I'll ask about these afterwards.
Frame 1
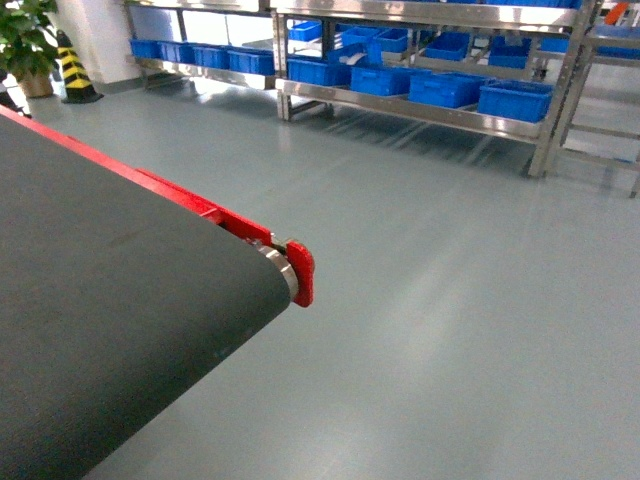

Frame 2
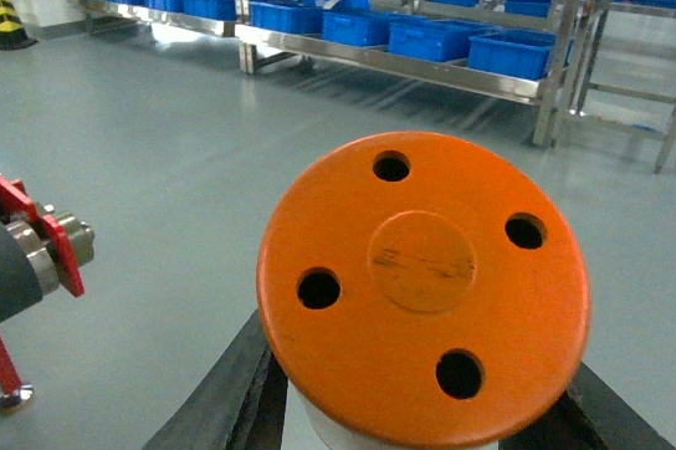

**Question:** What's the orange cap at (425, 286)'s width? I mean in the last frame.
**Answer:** 4 cm

